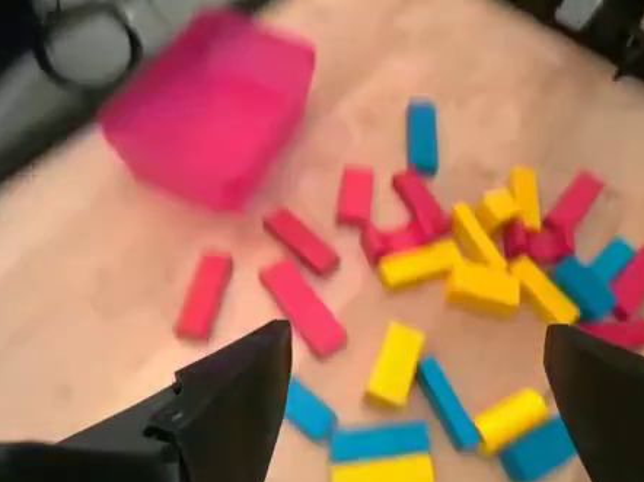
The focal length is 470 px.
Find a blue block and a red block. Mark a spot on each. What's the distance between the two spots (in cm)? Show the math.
Blue block: at (433, 380), depth: about 37.5 cm
Red block: at (284, 224), depth: about 42.6 cm
Offset in the image plane: about 18.1 cm
Depth offset = 42.6 - 37.5 = 5.1 cm
Straight-line distance = sqrt(offset in the image plane^2 + depth offset^2) = sqrt(18.1^2 + 5.1^2) = 18.8 cm
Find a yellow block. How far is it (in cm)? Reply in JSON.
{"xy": [367, 481], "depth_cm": 34.4}
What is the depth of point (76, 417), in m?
0.34
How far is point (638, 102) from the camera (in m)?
0.62
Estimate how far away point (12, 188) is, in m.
0.41
